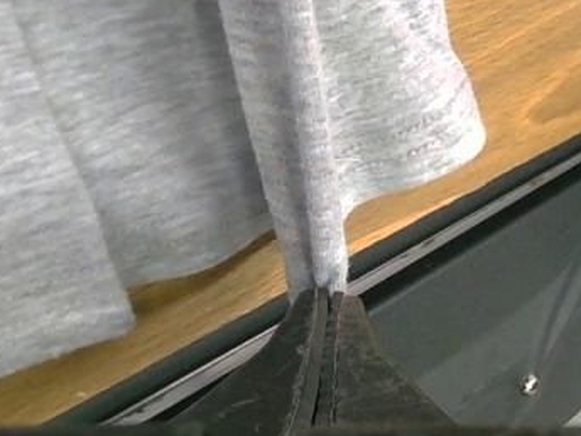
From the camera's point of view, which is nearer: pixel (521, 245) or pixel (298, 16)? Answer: pixel (298, 16)
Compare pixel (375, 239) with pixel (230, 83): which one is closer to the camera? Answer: pixel (230, 83)
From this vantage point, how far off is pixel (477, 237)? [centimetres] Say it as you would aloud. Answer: twenty-three centimetres
